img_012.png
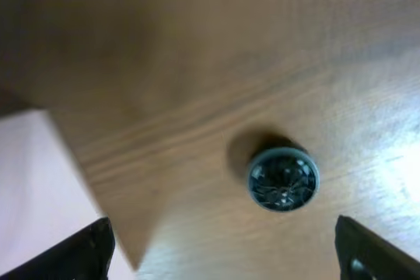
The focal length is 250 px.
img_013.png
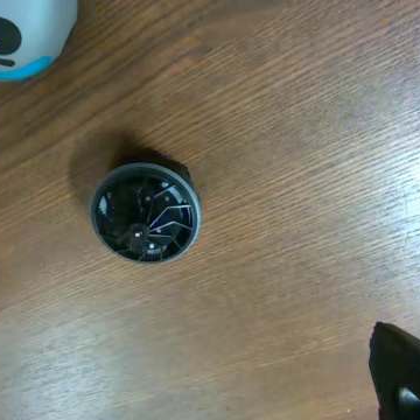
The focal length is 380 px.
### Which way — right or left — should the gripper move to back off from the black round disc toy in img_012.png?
Left

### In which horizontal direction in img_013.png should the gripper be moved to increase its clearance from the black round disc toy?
Right

